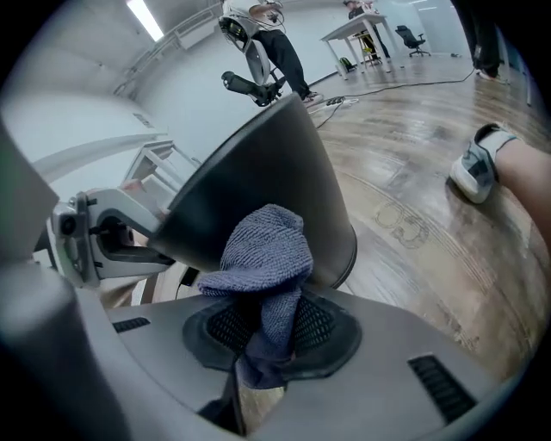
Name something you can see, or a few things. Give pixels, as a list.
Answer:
- blue cloth [263, 251]

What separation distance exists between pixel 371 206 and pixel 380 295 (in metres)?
0.177

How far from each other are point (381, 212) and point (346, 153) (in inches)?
10.17

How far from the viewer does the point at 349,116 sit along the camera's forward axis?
1.672ft

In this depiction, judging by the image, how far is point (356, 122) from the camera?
44.6 centimetres

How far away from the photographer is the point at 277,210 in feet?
0.280

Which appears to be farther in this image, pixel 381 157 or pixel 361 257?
pixel 381 157

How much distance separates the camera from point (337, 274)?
0.182 m

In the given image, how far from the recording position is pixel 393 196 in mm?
217

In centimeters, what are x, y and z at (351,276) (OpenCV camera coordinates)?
(13.4, 10.0, 19.7)

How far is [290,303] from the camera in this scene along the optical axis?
7.3 centimetres

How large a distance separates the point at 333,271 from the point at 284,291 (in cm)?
12.8

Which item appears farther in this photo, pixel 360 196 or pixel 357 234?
pixel 360 196

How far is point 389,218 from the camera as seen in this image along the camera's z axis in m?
0.205

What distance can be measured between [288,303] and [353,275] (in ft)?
0.603

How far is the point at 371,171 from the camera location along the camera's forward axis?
283mm

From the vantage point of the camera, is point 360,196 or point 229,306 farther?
point 360,196

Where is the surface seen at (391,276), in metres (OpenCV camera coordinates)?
(0.186, 0.092, 0.157)
